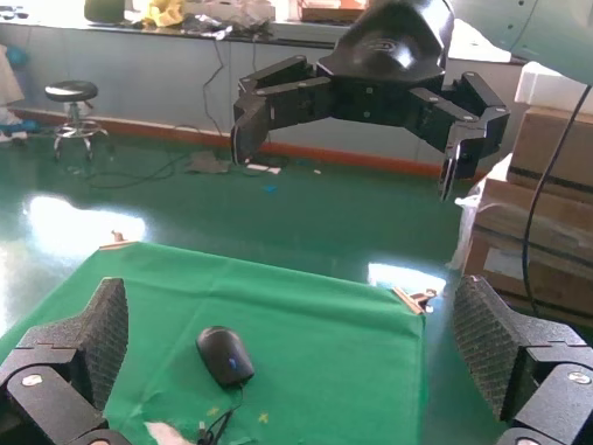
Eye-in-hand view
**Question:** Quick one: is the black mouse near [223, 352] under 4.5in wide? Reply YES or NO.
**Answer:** YES

